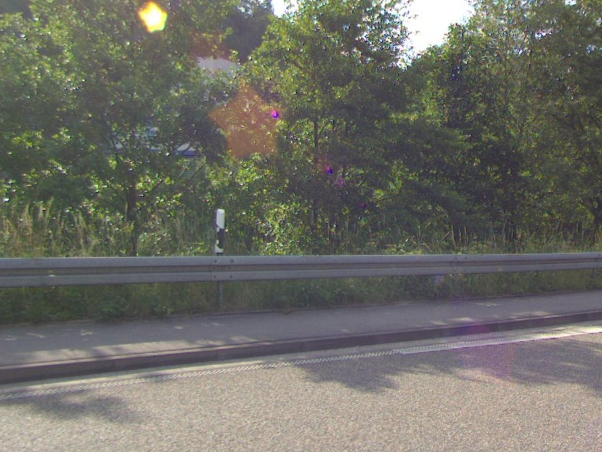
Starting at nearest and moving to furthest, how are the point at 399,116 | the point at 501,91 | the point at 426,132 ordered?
the point at 426,132 → the point at 399,116 → the point at 501,91

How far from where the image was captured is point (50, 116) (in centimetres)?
1143

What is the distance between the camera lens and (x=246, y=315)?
835cm

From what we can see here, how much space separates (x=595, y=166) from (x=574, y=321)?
17117mm

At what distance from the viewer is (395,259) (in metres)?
9.91

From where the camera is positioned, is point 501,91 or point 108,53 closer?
point 108,53

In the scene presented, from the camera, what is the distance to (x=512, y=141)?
906 inches

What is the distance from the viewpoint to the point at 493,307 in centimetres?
942

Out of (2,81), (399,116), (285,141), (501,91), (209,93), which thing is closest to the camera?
(2,81)

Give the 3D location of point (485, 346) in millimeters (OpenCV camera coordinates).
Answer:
(2161, 1353, 7422)

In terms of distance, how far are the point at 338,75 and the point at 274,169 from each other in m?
2.87

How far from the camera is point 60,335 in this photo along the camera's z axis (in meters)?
7.20

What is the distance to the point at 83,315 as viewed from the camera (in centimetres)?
796

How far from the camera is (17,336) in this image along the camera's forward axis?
7130mm

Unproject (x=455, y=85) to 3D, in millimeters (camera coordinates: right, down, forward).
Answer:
(5794, -5071, 23939)

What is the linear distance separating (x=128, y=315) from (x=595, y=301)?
23.3ft

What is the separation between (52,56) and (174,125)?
2688 mm

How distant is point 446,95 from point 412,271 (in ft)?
46.5

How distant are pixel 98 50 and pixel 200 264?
4.17 m

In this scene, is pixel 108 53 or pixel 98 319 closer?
pixel 98 319

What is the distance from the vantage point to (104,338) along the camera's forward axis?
7046 mm

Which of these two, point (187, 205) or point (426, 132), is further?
point (426, 132)

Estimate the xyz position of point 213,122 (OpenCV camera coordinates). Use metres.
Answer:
(-1.46, -1.70, 11.45)
